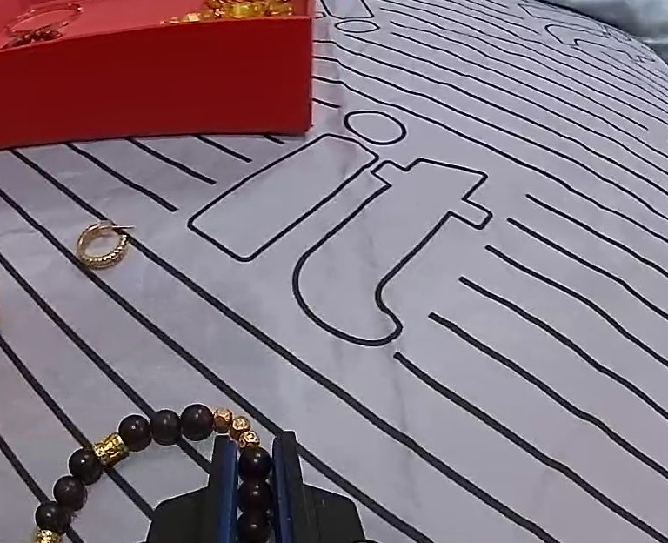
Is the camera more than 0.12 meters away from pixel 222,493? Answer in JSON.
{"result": false}
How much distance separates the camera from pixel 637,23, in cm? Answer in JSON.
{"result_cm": 37.7}
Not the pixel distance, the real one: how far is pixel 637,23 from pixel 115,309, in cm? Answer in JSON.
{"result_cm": 46.2}
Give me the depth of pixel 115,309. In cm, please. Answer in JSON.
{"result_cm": 15.2}
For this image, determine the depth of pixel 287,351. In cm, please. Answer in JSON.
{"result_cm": 14.6}
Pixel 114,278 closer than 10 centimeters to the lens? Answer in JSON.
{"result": false}
